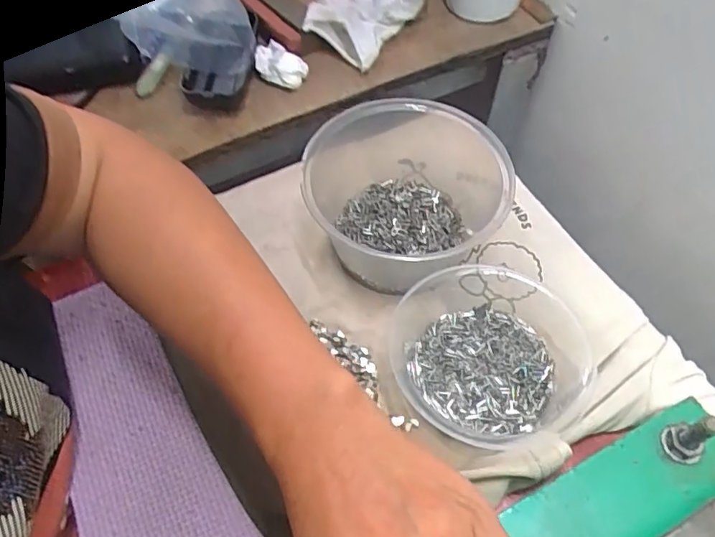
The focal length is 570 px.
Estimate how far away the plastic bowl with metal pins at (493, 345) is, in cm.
38.3
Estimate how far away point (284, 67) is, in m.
0.462
